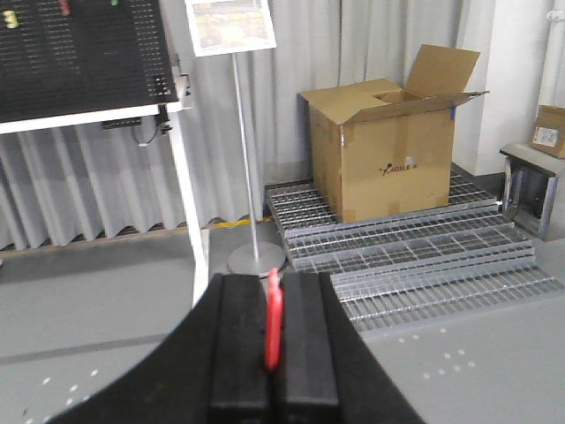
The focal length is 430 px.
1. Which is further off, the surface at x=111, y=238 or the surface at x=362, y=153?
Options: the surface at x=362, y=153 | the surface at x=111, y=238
the surface at x=111, y=238
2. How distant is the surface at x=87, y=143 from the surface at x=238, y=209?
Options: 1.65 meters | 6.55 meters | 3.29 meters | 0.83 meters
0.83 meters
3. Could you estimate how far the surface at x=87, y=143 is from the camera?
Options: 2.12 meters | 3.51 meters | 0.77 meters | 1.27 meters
2.12 meters
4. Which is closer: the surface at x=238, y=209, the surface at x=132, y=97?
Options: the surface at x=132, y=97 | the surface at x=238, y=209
the surface at x=132, y=97
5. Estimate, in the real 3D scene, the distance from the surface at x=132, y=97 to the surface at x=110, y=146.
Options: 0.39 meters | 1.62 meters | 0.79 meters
0.79 meters
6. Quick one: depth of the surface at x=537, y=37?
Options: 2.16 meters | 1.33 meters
2.16 meters
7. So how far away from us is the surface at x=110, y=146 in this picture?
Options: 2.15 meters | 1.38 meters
2.15 meters
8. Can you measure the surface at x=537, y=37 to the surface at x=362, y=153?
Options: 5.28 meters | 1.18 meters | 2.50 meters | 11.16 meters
1.18 meters
